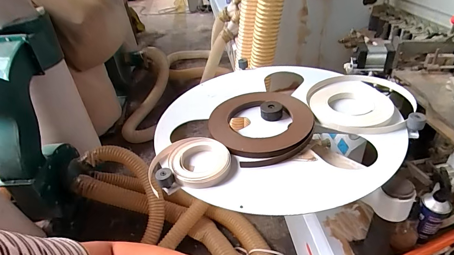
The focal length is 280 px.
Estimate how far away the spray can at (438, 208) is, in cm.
79.4
